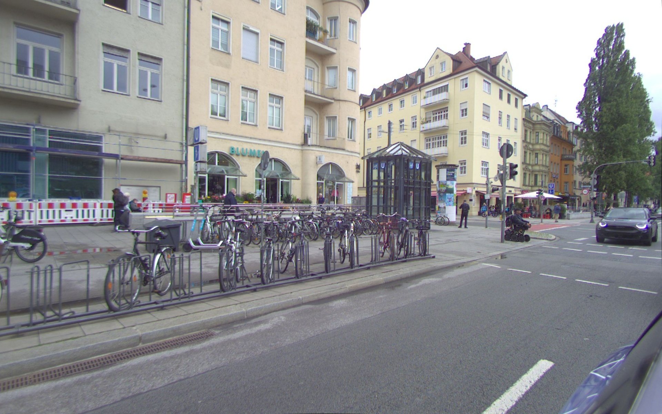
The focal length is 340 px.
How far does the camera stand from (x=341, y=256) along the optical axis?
829cm

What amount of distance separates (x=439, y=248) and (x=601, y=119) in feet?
199

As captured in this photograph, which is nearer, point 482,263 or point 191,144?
point 482,263

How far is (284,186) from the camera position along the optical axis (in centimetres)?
2428

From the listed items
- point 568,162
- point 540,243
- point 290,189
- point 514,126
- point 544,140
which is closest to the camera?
point 540,243

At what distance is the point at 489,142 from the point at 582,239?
3283 centimetres

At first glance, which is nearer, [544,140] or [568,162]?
[544,140]

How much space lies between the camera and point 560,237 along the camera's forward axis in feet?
52.2

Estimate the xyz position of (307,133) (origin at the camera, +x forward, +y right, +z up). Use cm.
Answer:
(2487, -140, 487)

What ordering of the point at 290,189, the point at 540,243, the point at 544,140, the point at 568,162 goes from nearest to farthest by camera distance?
the point at 540,243 → the point at 290,189 → the point at 544,140 → the point at 568,162

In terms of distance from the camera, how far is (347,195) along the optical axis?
26.8 meters

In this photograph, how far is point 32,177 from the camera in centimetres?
1465

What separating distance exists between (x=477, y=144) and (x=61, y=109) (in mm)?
40792

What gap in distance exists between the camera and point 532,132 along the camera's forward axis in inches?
2151

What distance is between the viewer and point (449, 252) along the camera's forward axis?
10186 millimetres

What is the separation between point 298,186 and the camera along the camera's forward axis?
24.4 meters

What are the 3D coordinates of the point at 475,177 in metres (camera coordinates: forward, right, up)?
(42.06, 18.27, 3.08)

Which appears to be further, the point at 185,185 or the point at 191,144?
the point at 185,185

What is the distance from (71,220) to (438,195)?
21.2 meters

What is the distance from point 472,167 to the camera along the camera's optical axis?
42282 millimetres

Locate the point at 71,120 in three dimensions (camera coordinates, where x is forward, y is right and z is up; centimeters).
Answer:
(1582, -1180, 365)

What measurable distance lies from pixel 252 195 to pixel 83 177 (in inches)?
344

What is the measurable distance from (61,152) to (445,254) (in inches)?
637
